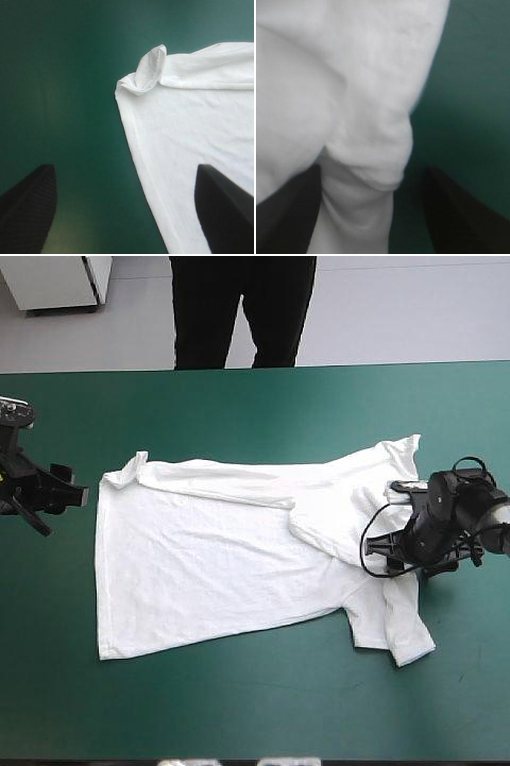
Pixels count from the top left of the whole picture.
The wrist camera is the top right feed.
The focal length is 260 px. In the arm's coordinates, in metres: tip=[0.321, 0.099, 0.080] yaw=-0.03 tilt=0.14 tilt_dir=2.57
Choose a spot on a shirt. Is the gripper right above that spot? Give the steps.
Shirt: pixel (365, 159)
Spot straight below the gripper: (372, 183)
Offset right in the image ≈ -0.002 m
Offset up in the image ≈ 0.015 m
Image right, in the arm's axes = (cos(yaw), sin(yaw)) = (cos(-0.03), sin(-0.03)) = (1.000, -0.030)
Image up, in the arm's axes = (-sin(yaw), cos(yaw)) = (0.030, 1.000)
Move = offset right · image right + offset up · image up = -0.002 · (1.000, -0.030) + 0.015 · (0.030, 1.000) = (-0.002, 0.015) m
Target = tip + move = (0.321, 0.099) + (-0.002, 0.015) = (0.319, 0.114) m
Length of the move = √((-0.002)² + 0.015²) = 0.015 m
Lined up (within 0.02 m)? 0.015 < 0.02, so yes
